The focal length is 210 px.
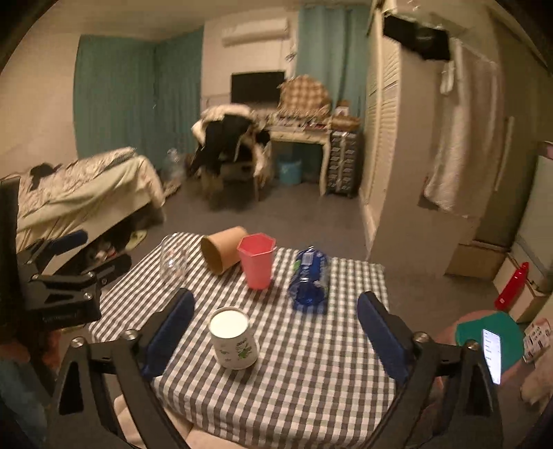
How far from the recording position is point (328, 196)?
2.235 meters

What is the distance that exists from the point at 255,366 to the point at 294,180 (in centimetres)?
233.5

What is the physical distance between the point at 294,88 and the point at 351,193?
1.381 metres

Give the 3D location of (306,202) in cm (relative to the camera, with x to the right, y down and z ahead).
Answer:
(28.8, -28.2, 206.8)

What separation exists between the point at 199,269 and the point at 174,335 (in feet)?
1.255

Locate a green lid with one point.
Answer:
[508,334]

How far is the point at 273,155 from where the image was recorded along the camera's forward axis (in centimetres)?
255.4

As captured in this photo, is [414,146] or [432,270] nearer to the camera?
[414,146]

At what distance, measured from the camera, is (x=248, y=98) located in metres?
2.281

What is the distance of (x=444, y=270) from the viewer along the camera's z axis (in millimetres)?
1072

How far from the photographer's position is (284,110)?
2.108 metres

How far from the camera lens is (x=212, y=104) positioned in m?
2.505

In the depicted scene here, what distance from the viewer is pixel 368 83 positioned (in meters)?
1.785

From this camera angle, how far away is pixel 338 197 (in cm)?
222.0

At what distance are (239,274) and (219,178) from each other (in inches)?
67.92

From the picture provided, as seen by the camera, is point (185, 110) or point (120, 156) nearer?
point (120, 156)

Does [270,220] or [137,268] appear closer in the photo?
[137,268]

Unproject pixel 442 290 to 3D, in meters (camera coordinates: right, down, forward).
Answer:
(1.043, 0.374, 1.005)
